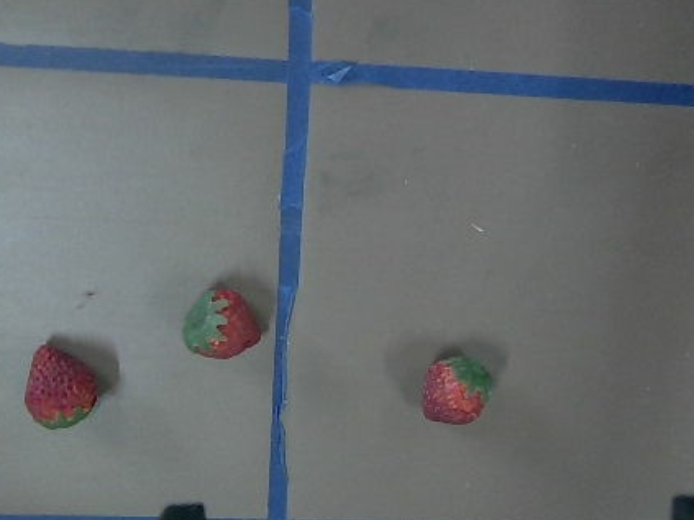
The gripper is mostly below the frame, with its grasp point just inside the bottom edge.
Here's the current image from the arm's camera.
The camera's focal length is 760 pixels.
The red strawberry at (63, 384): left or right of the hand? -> Left.
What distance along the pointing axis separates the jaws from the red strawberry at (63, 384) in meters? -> 0.182 m.
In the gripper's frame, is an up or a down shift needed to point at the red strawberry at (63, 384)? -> Down.
